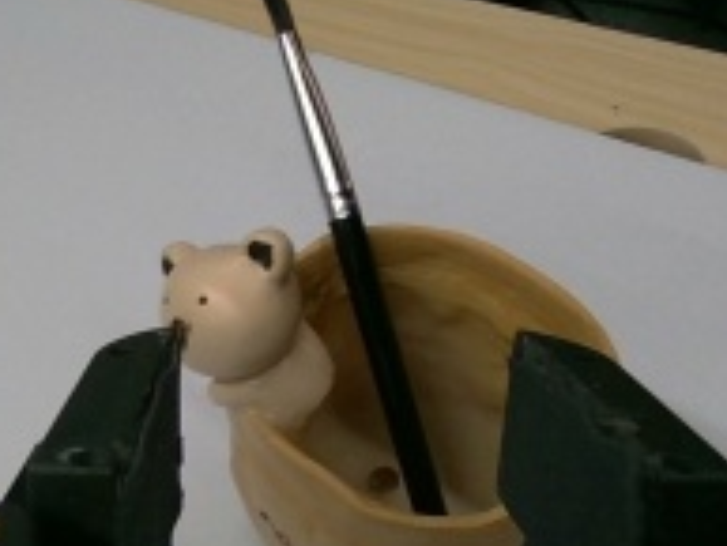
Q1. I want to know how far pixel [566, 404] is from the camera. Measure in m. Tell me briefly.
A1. That's 0.086 meters.

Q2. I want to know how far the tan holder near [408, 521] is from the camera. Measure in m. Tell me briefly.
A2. That's 0.139 meters.

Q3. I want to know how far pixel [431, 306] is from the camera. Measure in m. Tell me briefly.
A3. That's 0.196 meters.

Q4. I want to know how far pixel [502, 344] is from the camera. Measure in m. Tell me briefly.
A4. That's 0.191 meters.

